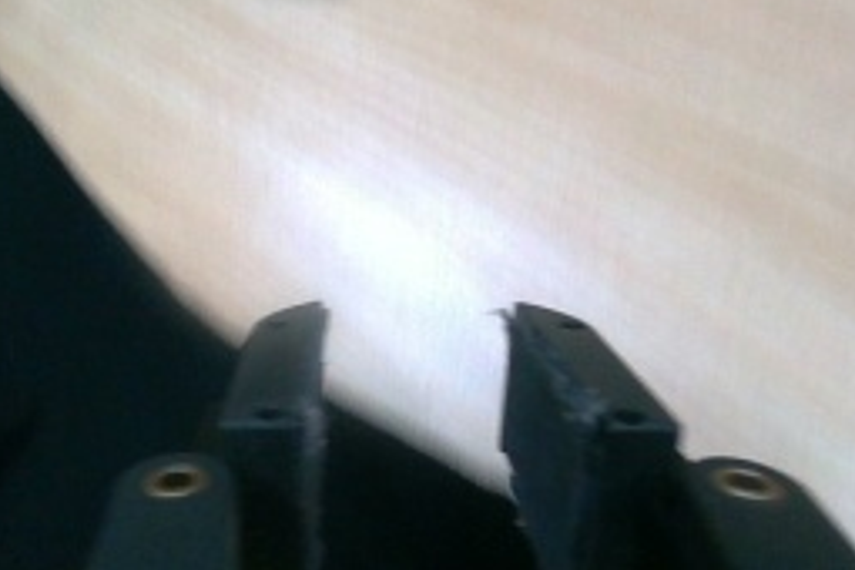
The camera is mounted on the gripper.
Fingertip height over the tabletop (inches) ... 1.8
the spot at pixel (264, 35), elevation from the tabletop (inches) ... 0.0
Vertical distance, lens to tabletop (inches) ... 5.8
